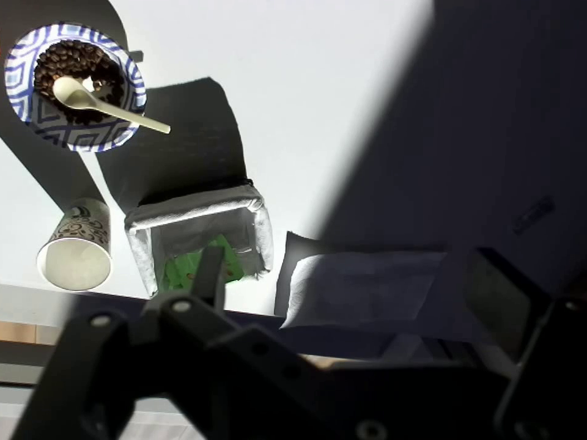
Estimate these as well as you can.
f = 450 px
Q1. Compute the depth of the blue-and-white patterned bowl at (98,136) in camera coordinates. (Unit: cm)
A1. approx. 54.7 centimetres

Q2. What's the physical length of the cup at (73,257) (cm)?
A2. approx. 11.7 centimetres

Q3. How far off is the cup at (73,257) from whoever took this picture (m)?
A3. approx. 0.599 metres

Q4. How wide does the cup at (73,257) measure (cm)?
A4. approx. 8.0 centimetres

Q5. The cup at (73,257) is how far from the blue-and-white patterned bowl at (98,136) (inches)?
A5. approx. 6.6 inches

